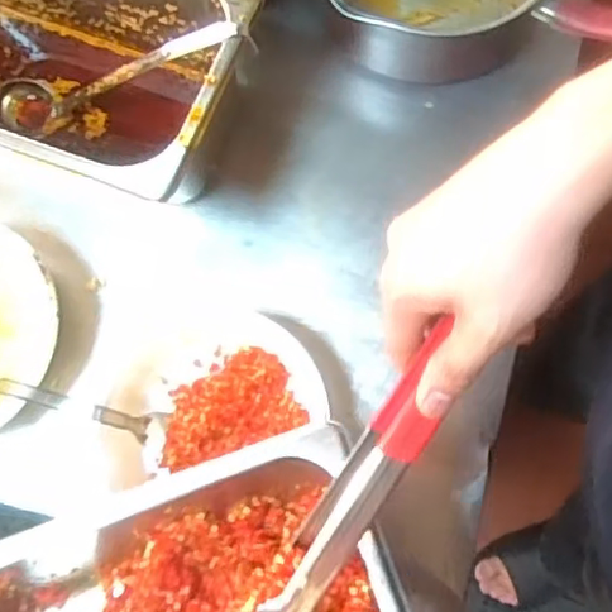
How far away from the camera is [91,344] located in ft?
2.137

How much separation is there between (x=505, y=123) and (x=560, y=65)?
74mm

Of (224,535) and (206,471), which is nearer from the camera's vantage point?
(206,471)

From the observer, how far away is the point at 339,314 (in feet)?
2.080

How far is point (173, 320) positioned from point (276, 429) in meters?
0.125

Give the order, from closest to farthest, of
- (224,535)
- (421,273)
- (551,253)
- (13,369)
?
1. (551,253)
2. (421,273)
3. (224,535)
4. (13,369)

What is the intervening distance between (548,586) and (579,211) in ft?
3.897

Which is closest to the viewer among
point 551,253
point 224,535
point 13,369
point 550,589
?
point 551,253

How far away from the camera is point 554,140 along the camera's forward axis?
29.9cm

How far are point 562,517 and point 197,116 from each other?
1035 mm

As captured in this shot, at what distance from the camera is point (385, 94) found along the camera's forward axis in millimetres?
656

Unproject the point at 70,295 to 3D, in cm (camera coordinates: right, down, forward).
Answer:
(-19.1, -1.3, 65.9)

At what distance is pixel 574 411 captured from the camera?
1154 mm

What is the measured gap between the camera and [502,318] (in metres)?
0.325

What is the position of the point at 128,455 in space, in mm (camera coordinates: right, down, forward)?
(-135, 112, 632)

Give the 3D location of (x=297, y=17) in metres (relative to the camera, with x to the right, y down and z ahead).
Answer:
(-0.008, -0.270, 0.685)

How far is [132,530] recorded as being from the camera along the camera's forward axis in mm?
485

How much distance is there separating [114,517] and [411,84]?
0.418 m

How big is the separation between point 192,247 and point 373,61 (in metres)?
0.228

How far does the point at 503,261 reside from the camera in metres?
0.314

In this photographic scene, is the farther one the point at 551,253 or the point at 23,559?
the point at 23,559

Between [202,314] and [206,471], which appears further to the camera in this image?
[202,314]

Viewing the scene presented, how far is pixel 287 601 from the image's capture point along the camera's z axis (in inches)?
16.62
